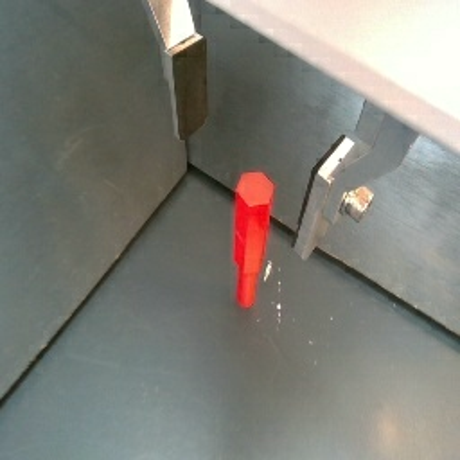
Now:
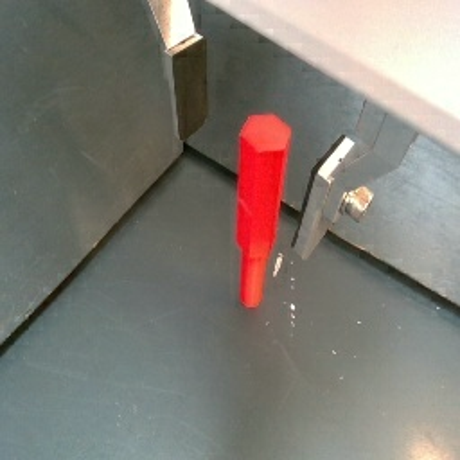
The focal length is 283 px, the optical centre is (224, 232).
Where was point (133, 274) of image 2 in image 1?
[149, 280]
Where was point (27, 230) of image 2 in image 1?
[65, 249]
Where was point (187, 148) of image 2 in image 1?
[191, 167]
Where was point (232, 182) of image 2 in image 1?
[230, 198]
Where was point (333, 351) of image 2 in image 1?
[310, 341]
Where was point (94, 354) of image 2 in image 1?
[122, 347]
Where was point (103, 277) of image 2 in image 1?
[124, 284]
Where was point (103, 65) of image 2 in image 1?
[119, 103]
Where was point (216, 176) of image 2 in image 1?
[216, 192]
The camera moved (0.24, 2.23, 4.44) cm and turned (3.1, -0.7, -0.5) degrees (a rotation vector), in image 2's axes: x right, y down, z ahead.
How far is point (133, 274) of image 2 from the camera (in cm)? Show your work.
In image 1: (149, 280)
Lens distortion: small, but non-square pixels can throw off triangulation
Depth by eye ≈ 20.5 cm
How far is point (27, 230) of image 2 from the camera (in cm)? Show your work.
In image 1: (65, 249)
Lens distortion: small
With the camera's turn undone = (65, 249) rotated by (-3.1, 0.7, 0.5) degrees = (69, 263)
Parallax in x = 69 − 27 = 42 px
Pixels from centre = 69 − 224 = -155 px
Depth = (focal length × move right − pixels from centre × move ahead) ÷ parallax = (283 × 0.24 − (-155) × 4.44) ÷ 42 = (67.92 − (-688.2)) ÷ 42 = 756.12 ÷ 42 = 18.0 cm
